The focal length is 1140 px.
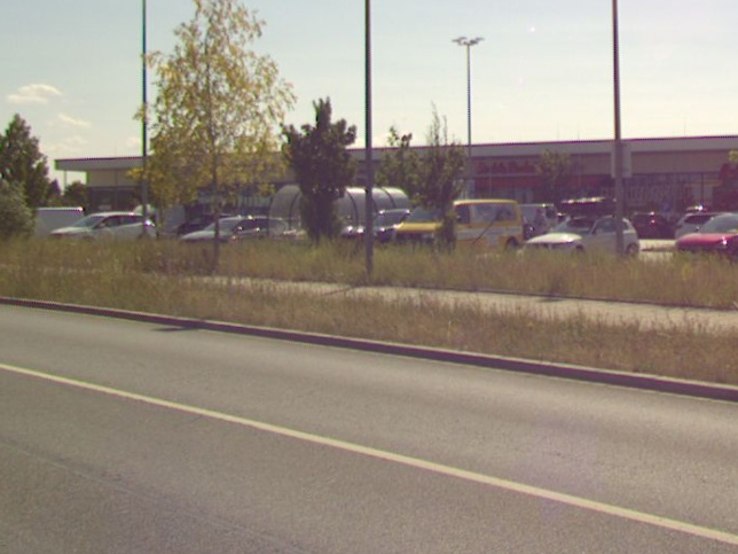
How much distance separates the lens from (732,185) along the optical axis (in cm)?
7347

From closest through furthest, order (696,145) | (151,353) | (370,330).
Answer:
1. (151,353)
2. (370,330)
3. (696,145)

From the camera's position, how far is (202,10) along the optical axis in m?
29.1

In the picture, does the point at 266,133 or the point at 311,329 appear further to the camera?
the point at 266,133

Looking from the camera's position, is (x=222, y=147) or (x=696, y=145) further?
(x=696, y=145)

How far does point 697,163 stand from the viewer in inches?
2938

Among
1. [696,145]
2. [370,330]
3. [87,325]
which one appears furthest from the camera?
[696,145]

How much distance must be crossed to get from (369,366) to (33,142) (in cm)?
3680

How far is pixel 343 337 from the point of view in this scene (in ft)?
44.7

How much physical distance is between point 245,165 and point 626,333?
18.0 m

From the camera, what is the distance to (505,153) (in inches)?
3006

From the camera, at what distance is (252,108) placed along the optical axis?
29223 mm

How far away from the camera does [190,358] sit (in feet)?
41.0

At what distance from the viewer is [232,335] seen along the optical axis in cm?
1506

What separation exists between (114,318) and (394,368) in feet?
23.0

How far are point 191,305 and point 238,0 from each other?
45.8 feet

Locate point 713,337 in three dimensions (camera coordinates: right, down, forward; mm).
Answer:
(3738, 650, 12183)

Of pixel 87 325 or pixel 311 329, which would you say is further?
pixel 87 325

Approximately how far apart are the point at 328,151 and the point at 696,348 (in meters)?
23.3

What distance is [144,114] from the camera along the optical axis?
29213 millimetres

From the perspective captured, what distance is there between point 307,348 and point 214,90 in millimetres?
16231

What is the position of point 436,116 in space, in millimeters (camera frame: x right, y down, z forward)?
(1874, -4256, 30974)

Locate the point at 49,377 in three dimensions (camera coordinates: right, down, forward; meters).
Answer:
(-2.82, 0.85, 10.67)
